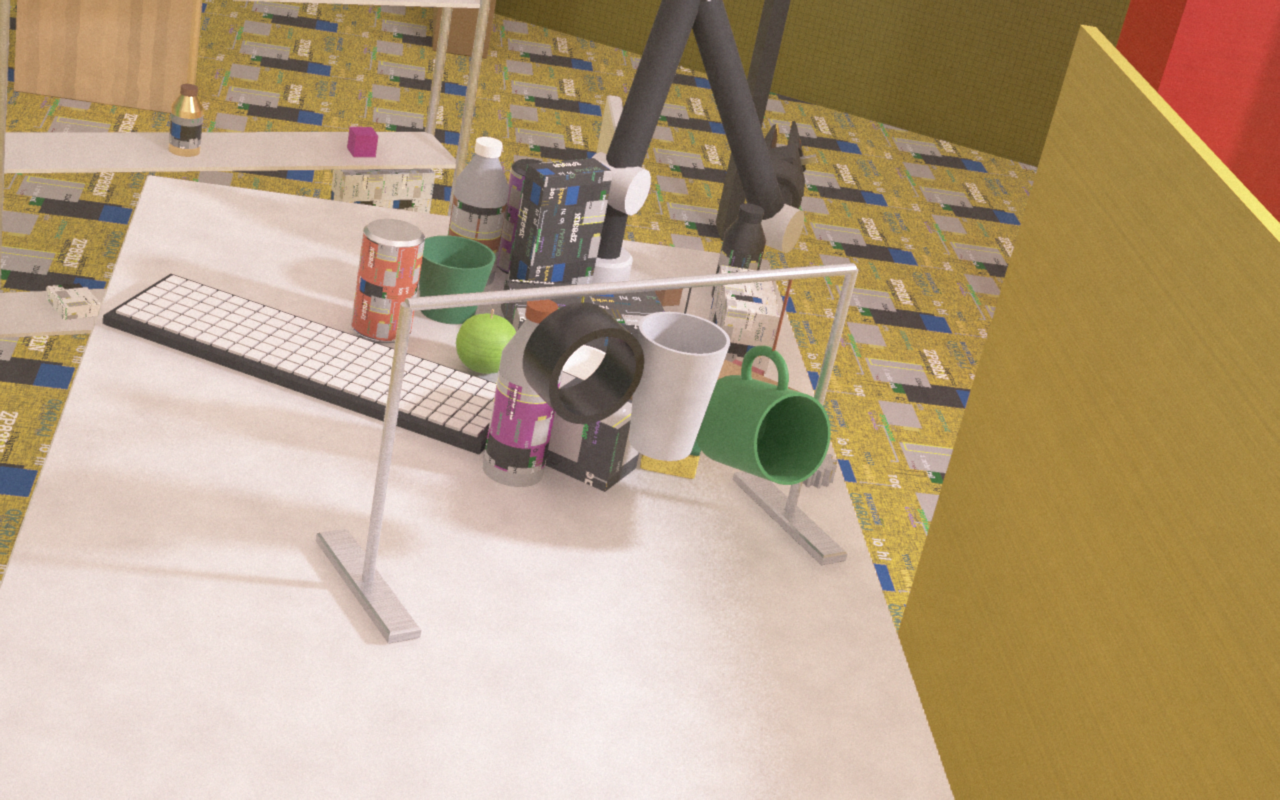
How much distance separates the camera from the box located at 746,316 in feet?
The box located at 746,316 sits about 7.1 feet away.
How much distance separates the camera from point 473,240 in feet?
Point 473,240 sits about 7.2 feet away.
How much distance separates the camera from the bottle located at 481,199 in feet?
The bottle located at 481,199 sits about 7.3 feet away.
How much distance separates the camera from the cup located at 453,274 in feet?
The cup located at 453,274 sits about 7.0 feet away.
